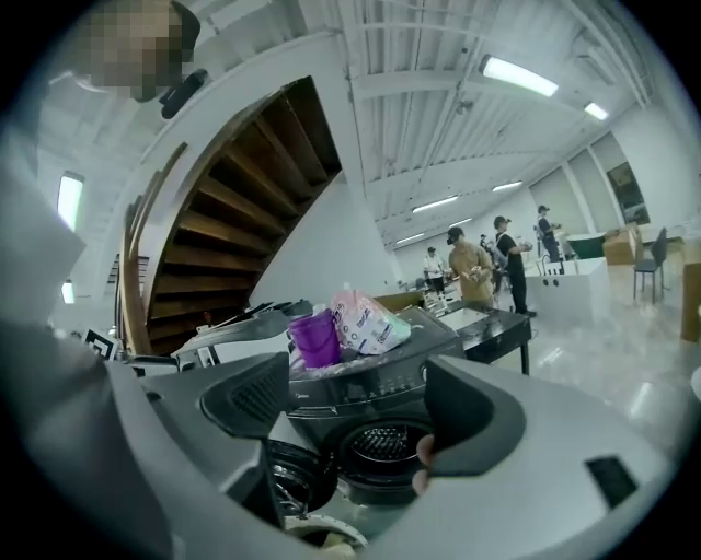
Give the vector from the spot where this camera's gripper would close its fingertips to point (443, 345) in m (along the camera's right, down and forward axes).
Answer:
(0.242, 0.130, 0.280)

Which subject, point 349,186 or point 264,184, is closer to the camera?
point 264,184

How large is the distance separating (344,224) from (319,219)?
0.315m

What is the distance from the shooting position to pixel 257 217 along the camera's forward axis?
4.425ft

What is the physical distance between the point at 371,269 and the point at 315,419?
1.610 meters

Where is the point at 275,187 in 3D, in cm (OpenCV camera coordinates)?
(-73.5, -82.7, 135.7)

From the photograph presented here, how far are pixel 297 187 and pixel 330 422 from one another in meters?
1.874

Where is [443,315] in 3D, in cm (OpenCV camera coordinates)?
(82.7, 37.1, 140.5)

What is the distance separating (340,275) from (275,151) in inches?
53.96

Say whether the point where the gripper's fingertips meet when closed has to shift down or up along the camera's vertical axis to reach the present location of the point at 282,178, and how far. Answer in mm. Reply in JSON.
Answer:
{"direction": "up", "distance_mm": 967}

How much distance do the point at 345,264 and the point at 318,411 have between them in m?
1.595

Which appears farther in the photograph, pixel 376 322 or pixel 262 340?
pixel 262 340

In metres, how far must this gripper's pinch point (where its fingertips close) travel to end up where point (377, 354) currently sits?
0.400

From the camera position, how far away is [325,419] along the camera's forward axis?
0.403 meters

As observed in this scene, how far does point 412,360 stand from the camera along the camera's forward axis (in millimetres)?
386

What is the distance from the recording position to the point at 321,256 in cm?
191.6

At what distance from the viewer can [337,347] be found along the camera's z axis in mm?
535

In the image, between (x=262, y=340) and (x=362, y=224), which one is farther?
(x=362, y=224)

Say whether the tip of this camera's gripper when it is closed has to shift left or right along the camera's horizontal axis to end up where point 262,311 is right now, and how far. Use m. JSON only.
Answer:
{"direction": "left", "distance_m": 0.511}

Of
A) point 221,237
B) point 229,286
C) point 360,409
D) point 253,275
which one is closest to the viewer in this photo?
point 360,409

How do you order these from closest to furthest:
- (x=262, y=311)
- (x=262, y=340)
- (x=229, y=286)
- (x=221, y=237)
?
1. (x=262, y=340)
2. (x=262, y=311)
3. (x=221, y=237)
4. (x=229, y=286)

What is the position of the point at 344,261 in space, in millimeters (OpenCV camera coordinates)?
(-110, -161, 1908)

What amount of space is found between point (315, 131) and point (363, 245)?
4.250ft

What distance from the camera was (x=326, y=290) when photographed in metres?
1.911

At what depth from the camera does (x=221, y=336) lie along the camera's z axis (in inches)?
24.24

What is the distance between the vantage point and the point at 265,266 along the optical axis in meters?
1.920

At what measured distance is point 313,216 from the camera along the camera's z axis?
191.4 centimetres
